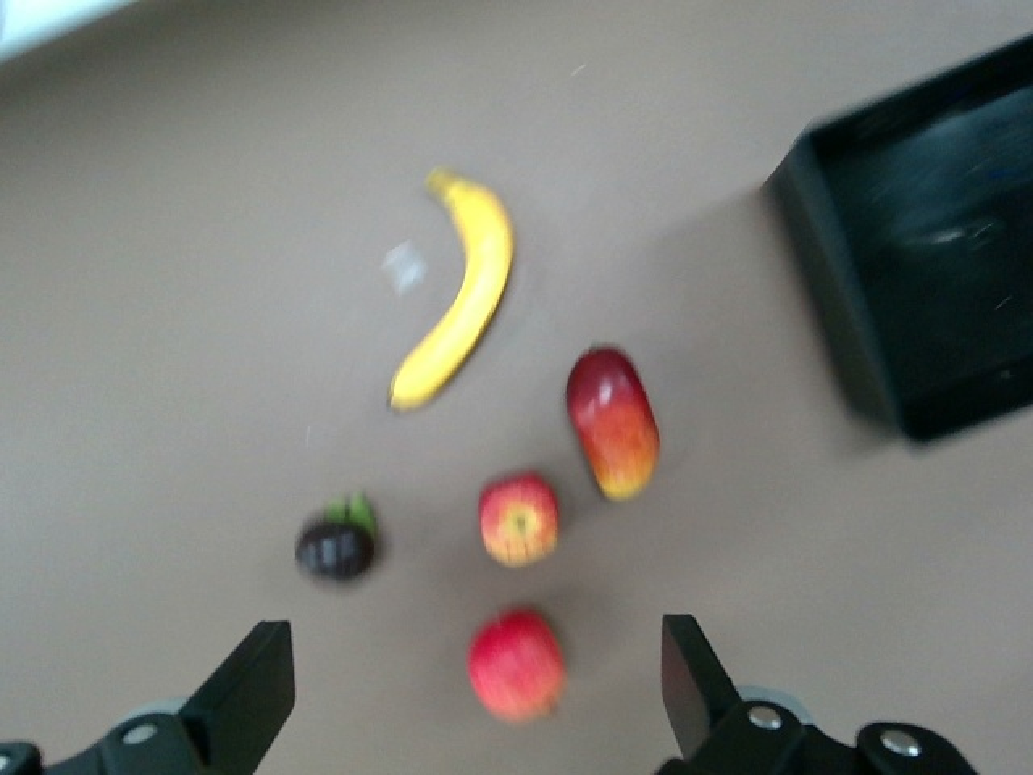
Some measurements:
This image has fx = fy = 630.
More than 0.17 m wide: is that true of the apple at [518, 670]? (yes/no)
No.

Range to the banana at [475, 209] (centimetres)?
That's 49.3 cm.

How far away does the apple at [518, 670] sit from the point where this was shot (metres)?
It's about 0.484 m away.

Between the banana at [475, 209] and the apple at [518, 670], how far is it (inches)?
Roughly 14.3 in in a straight line.

